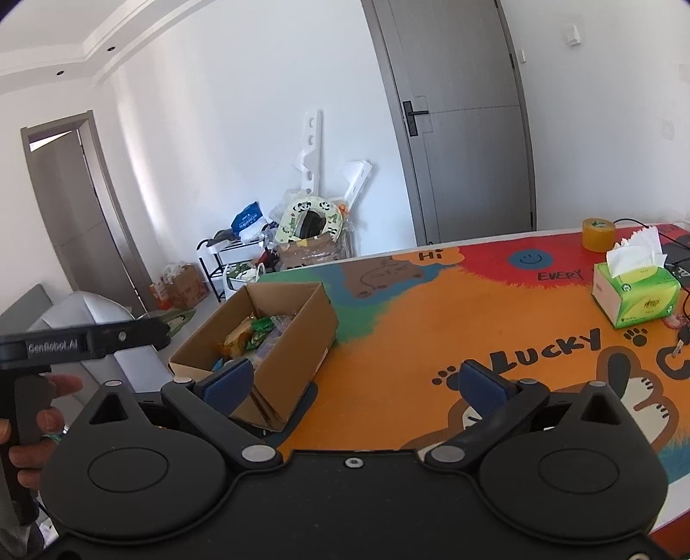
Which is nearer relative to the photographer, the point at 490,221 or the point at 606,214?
the point at 606,214

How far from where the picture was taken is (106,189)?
80.94 inches

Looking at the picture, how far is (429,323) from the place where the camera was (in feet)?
1.593

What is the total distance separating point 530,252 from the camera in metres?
0.595

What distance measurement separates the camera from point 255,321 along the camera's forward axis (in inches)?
18.72

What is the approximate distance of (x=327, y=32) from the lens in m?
1.547

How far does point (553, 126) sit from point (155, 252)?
3.146 meters

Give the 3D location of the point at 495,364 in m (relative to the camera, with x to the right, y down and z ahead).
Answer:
(0.179, 0.101, 0.375)

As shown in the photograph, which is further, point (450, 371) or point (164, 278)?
point (164, 278)

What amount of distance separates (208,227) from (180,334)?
2.860 ft

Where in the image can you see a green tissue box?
(638,293)

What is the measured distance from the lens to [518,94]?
5.098 ft

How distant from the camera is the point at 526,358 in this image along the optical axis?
1.201 feet

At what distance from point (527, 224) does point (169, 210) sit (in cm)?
277.8

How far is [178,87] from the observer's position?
1804 millimetres

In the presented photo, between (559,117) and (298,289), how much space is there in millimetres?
1542

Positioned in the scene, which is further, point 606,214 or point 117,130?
point 117,130

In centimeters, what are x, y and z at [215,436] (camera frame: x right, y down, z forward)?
(-3.0, 3.3, 6.0)
